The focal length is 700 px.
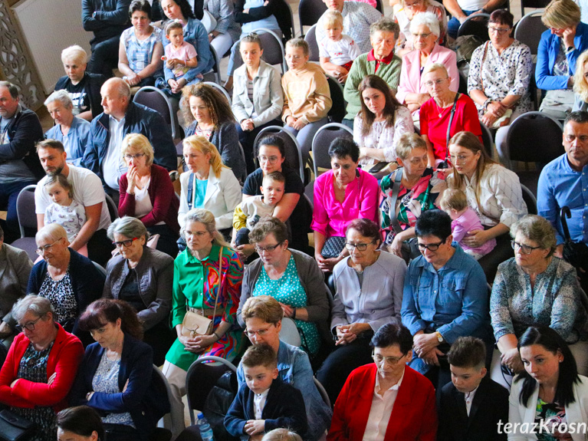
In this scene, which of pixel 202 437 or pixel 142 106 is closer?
pixel 202 437

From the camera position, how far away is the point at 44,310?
133 inches

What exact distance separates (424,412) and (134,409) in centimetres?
128

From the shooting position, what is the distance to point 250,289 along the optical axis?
139 inches

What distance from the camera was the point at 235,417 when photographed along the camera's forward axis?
2.91 metres

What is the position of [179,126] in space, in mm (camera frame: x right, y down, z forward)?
(-949, -784, 5832)

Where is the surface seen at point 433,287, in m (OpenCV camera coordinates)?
(0.65, 0.31, 3.26)

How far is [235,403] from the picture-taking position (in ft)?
9.64

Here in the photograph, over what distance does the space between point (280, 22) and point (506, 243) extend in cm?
398

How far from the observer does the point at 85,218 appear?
14.6 ft

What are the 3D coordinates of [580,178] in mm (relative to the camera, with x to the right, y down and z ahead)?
(1472, -217, 3604)

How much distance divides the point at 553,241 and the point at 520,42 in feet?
8.24

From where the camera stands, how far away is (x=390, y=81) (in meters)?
5.17

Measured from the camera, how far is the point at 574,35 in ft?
15.2

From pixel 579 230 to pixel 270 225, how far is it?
163 centimetres

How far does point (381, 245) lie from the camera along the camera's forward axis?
13.0 ft

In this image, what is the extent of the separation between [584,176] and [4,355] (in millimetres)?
3117

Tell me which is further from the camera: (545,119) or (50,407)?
(545,119)

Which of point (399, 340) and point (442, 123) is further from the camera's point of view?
point (442, 123)

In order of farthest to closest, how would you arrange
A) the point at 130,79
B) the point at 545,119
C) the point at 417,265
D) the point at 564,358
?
1. the point at 130,79
2. the point at 545,119
3. the point at 417,265
4. the point at 564,358

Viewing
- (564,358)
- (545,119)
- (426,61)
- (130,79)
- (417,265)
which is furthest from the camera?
(130,79)

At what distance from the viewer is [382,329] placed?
286cm

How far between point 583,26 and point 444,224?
2.30 meters
